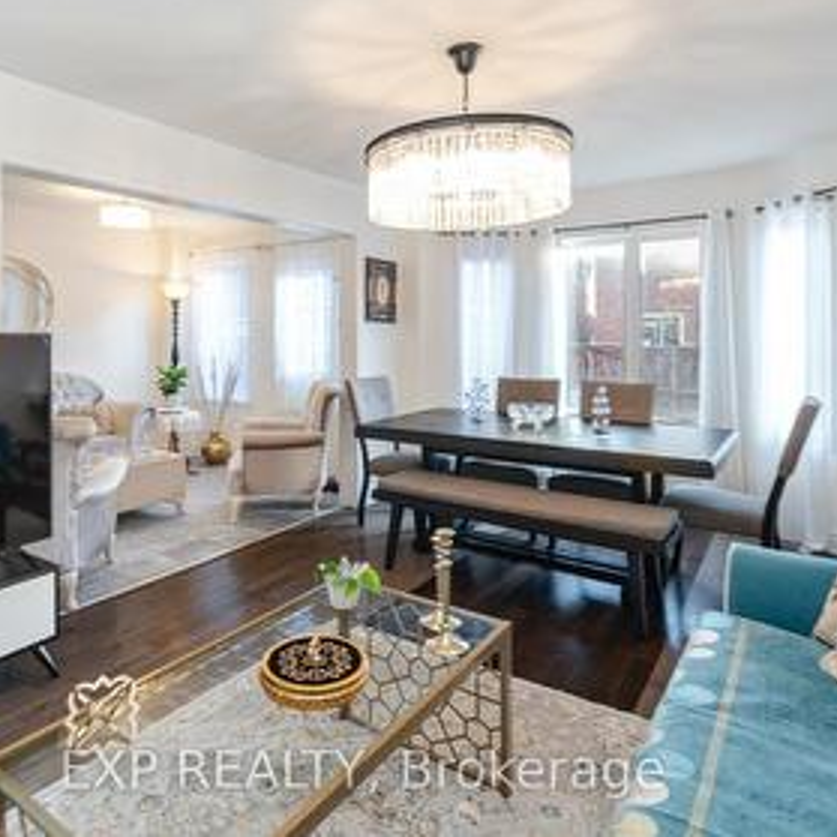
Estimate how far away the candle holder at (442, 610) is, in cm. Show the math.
Endpoints: (436, 529), (454, 657)
Actual size ≈ 39.0 cm
Apparent size = √((454 − 436)² + (657 − 529)²) = 129 px
Focal length ≈ 620 px
Depth = focal length × actual size / apparent size = 620 × 39.0 / 129 = 187.4 cm
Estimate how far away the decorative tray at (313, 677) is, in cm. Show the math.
Endpoints: (258, 672), (368, 672)
Actual size ≈ 27.2 cm
Apparent size = 368 − 258 = 110 px
Depth = focal length × actual size / apparent size = 620 × 27.2 / 110 = 153.3 cm
